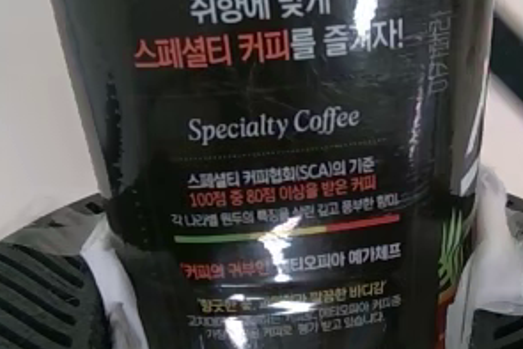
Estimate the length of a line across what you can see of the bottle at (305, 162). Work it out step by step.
Physical size ≈ 5.2 cm
Edges: (93, 162), (477, 162)
Apparent size = 477 - 93 = 384 px
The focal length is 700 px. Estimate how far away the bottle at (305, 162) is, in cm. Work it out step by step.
Depth = focal length × physical size / apparent size = 700 × 5.2 / 384 = 9.5 cm
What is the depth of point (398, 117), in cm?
8.6
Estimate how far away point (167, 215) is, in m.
0.089
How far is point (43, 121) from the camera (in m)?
0.260
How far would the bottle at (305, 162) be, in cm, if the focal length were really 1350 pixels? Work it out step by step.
Depth = focal length × physical size / apparent size = 1350 × 5.2 / 384 = 18.3 cm
